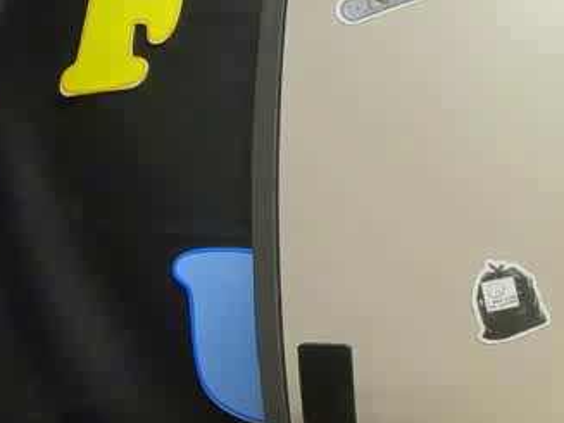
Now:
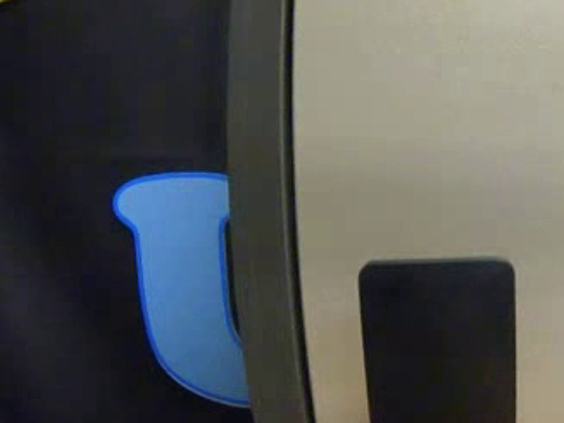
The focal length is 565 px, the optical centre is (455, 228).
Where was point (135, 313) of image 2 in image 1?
[187, 354]
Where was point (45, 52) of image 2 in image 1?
[114, 143]
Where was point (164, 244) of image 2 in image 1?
[213, 302]
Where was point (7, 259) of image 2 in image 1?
[82, 304]
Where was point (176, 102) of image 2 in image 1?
[223, 192]
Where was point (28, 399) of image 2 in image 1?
[91, 415]
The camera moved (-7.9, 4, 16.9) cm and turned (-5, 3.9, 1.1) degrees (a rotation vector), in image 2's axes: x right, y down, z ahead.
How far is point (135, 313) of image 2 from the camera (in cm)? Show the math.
In image 1: (187, 354)
Lens distortion: too large to triangulate
Depth ≈ 53.8 cm
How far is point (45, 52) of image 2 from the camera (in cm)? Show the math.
In image 1: (114, 143)
Lens distortion: too large to triangulate
Depth ≈ 50.6 cm
